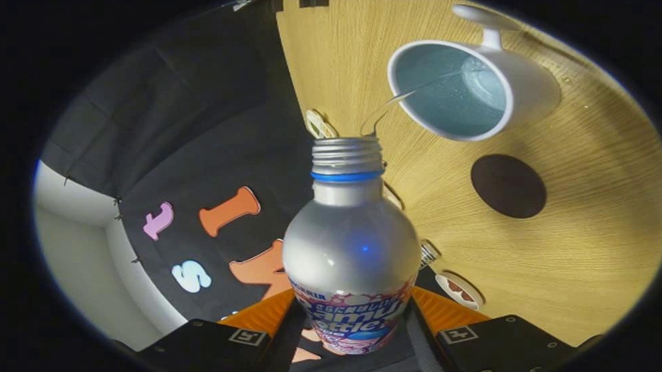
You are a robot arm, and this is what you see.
* **the bottle at 351,257 depth:** 0.074m.
* **point 176,169 depth (from camera):** 0.621m.
* **point 186,225 range from camera:** 0.612m.
* **point 180,220 / point 259,136 distance:** 0.415m.
* **nearer to lens (point 180,220 / point 366,269):** Point 366,269.
* **farther target (point 320,251, point 263,116):** Point 263,116.
* **point 259,136 distance to camera:** 0.663m.
